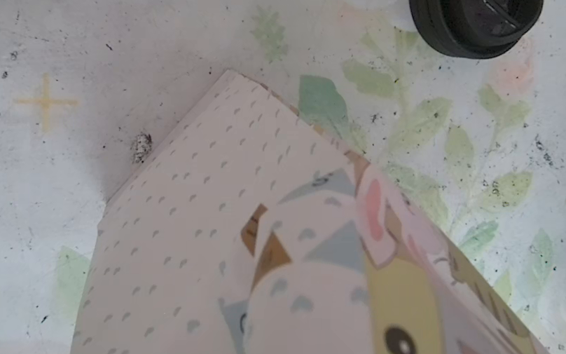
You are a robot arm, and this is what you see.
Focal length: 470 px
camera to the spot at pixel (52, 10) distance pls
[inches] I'd estimate 10.3 inches.
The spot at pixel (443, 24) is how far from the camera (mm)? I'd estimate 304 millimetres.
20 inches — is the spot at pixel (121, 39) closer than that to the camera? Yes
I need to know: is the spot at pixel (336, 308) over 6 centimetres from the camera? Yes
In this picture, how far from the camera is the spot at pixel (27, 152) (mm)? Its depth is about 279 millimetres.
